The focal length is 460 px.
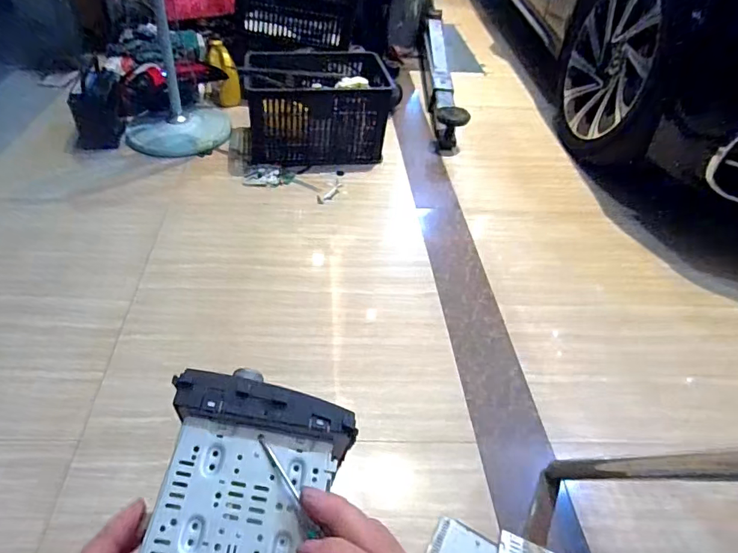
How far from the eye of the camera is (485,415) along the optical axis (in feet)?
3.387

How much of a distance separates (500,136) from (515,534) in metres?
1.652

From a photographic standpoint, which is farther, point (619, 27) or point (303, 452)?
point (619, 27)

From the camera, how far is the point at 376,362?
1.106 meters

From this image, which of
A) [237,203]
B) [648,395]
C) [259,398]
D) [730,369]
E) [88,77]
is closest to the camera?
[259,398]

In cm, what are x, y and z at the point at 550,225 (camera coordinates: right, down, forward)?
(60.0, -17.1, 160.5)

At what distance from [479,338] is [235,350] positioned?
60.4cm

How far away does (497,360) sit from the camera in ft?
3.739

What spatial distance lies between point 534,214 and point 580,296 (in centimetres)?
40.8

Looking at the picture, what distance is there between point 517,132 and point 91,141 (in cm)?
179.5

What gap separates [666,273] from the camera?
138.5cm

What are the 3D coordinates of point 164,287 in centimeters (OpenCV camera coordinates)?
(-56.3, 3.1, 120.6)

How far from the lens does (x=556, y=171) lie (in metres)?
1.857

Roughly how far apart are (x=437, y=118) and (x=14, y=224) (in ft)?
5.248

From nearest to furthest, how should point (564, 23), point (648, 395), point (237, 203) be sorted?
1. point (648, 395)
2. point (237, 203)
3. point (564, 23)

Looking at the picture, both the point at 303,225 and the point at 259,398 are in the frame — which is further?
the point at 303,225

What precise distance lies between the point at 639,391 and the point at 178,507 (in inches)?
45.71

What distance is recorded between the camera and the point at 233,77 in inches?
80.60

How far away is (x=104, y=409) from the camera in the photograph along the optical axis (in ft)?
3.089

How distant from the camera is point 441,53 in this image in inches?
91.95

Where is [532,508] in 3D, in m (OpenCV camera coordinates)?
(0.314, 0.451, 0.926)

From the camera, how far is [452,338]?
1181 mm
